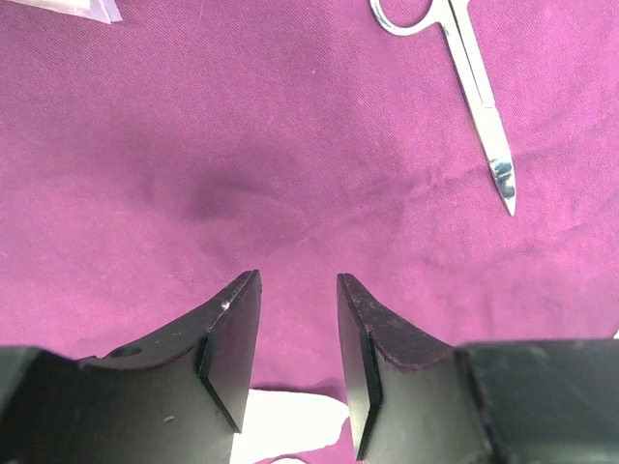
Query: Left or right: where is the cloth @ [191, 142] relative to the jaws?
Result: left
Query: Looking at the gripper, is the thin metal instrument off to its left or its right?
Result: right
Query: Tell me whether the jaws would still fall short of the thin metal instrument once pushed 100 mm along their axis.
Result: nope
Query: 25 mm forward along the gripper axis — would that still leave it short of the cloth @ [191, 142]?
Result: yep
